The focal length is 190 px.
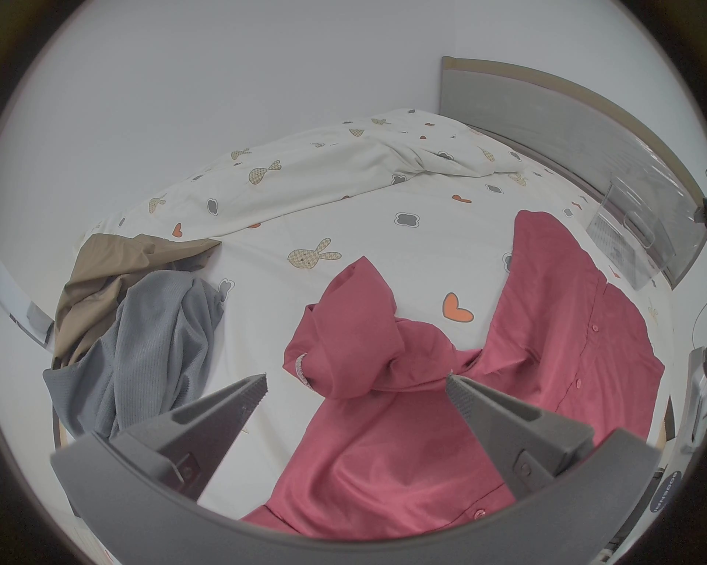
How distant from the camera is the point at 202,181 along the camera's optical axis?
411 mm

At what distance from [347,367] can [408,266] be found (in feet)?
0.611

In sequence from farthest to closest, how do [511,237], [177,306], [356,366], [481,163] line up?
[481,163], [511,237], [177,306], [356,366]

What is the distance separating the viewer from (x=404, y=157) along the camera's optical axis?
0.387 m

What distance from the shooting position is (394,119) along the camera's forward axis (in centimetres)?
68.1

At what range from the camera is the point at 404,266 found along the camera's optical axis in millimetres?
263

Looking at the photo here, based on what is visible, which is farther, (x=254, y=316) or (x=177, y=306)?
(x=254, y=316)

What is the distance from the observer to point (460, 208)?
332 mm

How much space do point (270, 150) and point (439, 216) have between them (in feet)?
2.029

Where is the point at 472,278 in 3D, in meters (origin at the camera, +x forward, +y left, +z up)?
(0.238, -0.164, 0.006)

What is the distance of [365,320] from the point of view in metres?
0.126

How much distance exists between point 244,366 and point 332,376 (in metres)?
0.141

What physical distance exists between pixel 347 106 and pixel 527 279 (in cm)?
93.2

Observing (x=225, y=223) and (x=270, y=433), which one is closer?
(x=270, y=433)

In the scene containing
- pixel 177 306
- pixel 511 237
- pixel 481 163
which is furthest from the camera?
pixel 481 163

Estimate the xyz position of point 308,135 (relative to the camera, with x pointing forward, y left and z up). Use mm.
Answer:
(587, 164, 543)

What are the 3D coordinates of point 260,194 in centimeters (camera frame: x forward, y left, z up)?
(37.2, 20.3, 19.5)

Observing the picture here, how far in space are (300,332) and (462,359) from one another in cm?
14.2

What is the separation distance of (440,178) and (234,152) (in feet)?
2.439

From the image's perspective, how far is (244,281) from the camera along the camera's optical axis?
273mm

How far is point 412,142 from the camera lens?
39.3 centimetres

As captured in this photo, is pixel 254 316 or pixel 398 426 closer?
pixel 398 426

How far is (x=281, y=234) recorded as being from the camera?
0.342m
